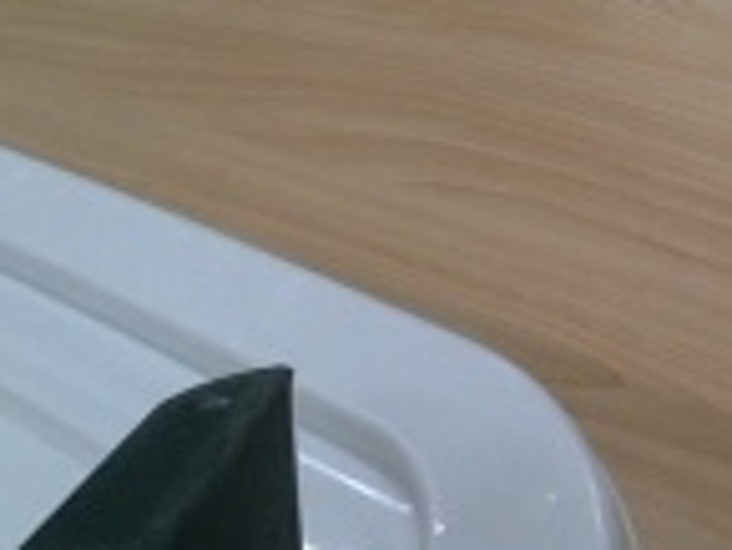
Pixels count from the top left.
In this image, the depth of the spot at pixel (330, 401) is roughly 13.3 centimetres.
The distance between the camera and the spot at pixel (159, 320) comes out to 16.0 centimetres.
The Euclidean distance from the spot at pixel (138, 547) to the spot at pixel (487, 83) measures 34.1 centimetres.
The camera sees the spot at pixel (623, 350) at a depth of 29.2 centimetres.
